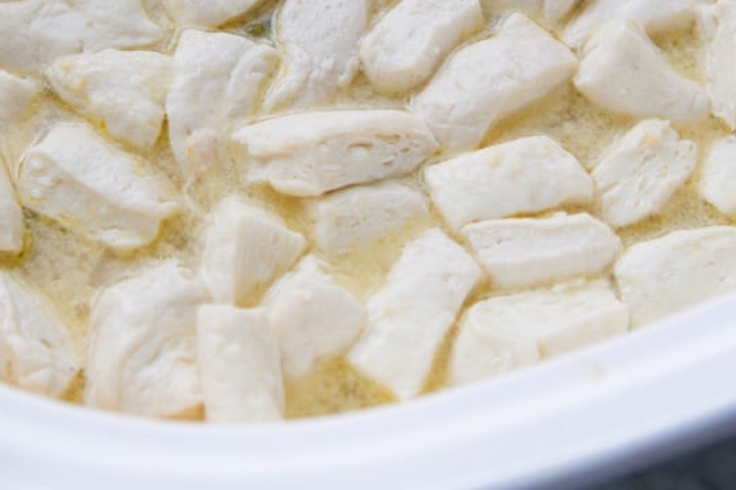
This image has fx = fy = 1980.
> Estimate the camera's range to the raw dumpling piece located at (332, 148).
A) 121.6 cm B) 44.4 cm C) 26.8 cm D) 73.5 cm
B) 44.4 cm
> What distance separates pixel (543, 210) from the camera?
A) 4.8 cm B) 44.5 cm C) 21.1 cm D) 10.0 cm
B) 44.5 cm
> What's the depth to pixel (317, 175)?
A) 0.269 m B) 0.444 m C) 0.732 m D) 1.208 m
B) 0.444 m
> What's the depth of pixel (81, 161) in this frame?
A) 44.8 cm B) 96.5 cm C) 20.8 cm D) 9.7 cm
A) 44.8 cm
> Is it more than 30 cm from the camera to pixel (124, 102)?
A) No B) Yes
B) Yes
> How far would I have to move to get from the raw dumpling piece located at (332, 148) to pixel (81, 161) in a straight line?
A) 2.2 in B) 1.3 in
A) 2.2 in
